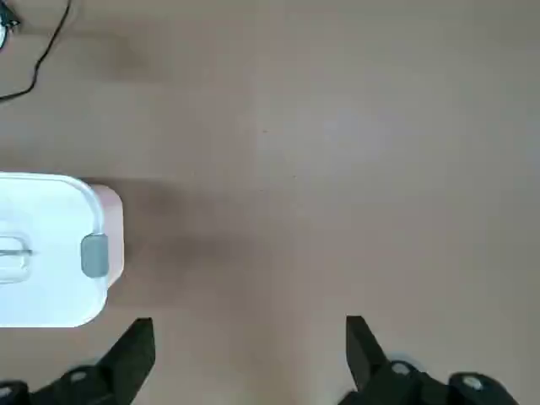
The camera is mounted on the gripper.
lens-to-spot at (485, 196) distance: 630 millimetres
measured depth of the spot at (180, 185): 622 millimetres
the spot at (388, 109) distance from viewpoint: 608 millimetres
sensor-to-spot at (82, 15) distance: 586 millimetres
